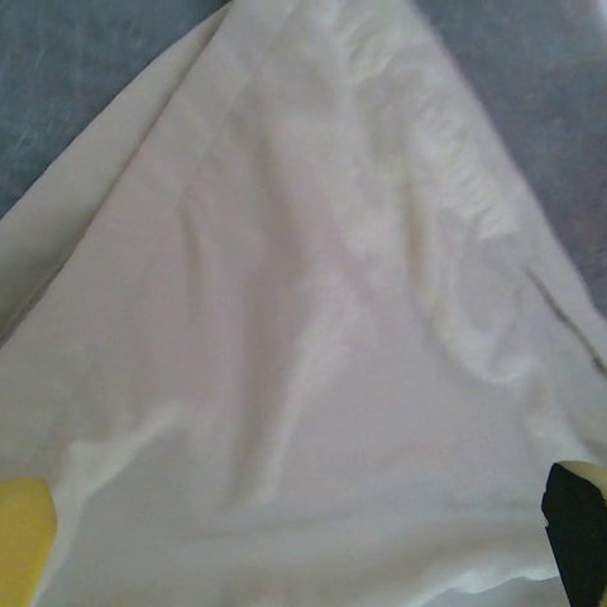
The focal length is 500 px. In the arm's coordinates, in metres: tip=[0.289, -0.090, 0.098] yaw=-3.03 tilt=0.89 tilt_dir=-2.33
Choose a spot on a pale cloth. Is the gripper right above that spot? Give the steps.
Pale cloth: at (309, 366)
Going straight down, the gripper lands at: (129, 436)
Error right in the image ~ 0.070 m
Error up in the image ~ 0.018 m
Image right, in the arm's axes = (cos(yaw), sin(yaw)) = (cos(-3.03), sin(-3.03)) = (-0.994, -0.111)
Image up, in the arm's axes = (-sin(yaw), cos(yaw)) = (0.111, -0.994)
Move = error right * image right + error up * image up = 0.070 * (-0.994, -0.111) + 0.018 * (0.111, -0.994) = (-0.068, -0.026) m
Target = tip + move = (0.289, -0.090) + (-0.068, -0.026) = (0.221, -0.116) m
Length of the move = sqrt((-0.068)**2 + (-0.026)**2) = 0.073 m
Lined up (within 0.02 m)? 0.073 >= 0.02, so no
